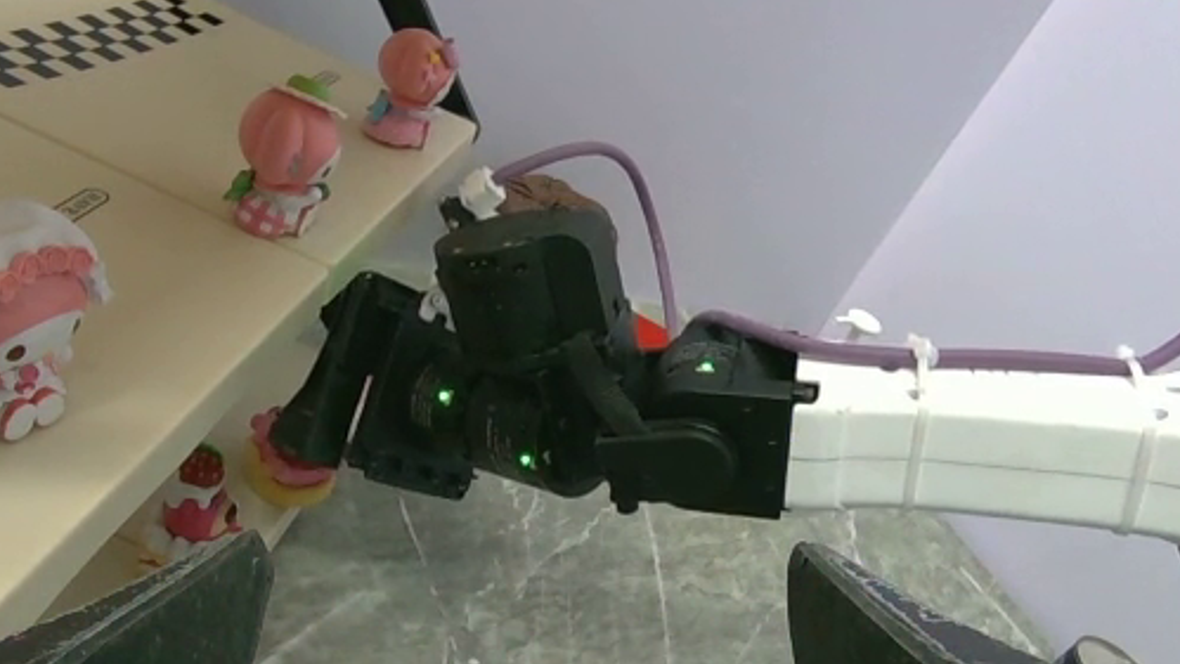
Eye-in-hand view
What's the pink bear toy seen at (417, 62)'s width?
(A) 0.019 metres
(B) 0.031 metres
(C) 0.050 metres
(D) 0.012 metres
B
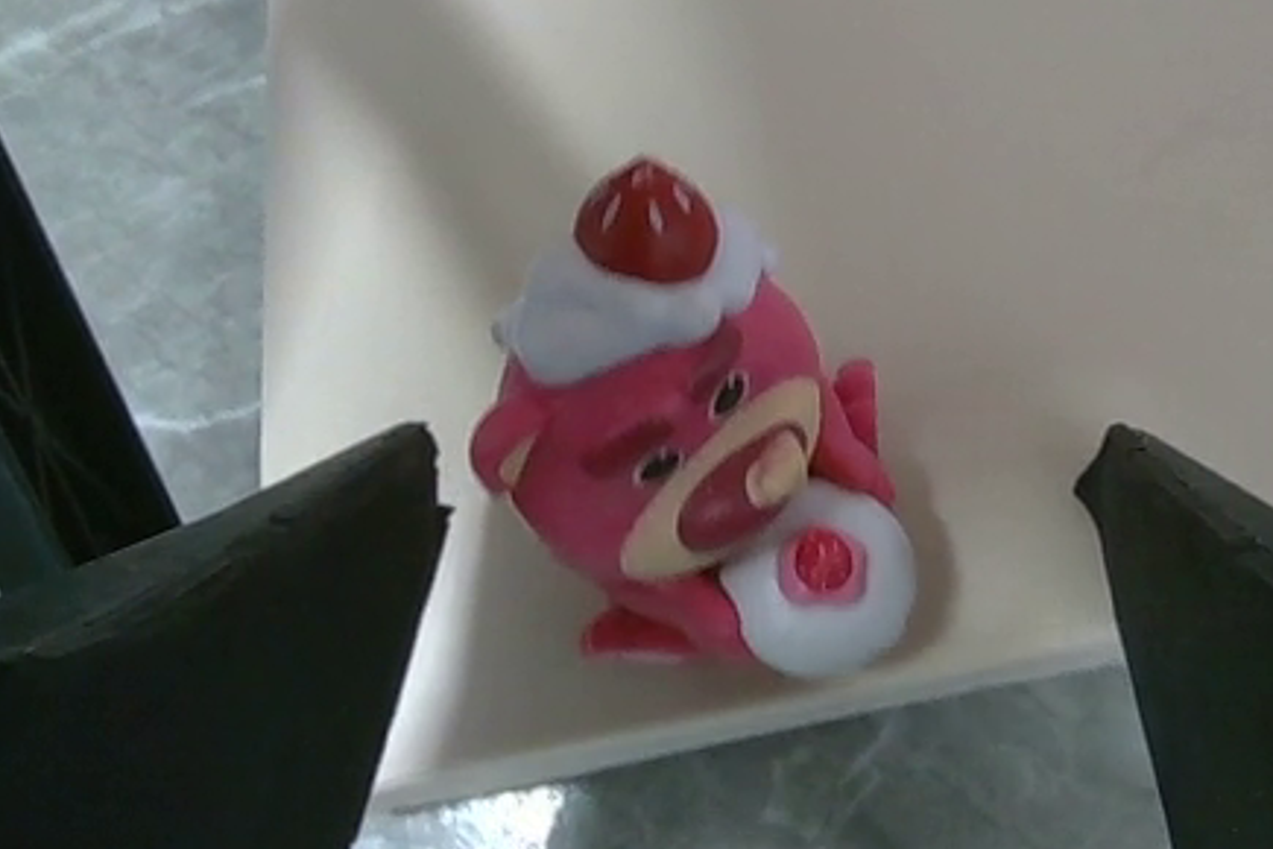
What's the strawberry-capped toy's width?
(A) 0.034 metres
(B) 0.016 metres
A
